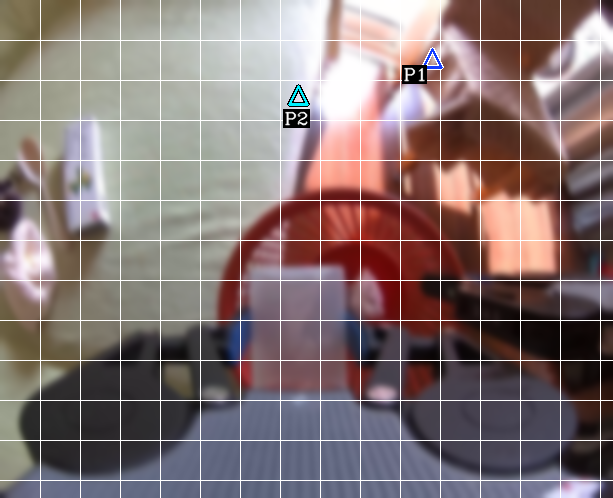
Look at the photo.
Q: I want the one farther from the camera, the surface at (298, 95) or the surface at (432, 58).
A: the surface at (432, 58)
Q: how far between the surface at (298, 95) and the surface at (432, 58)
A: approx. 0.437 metres
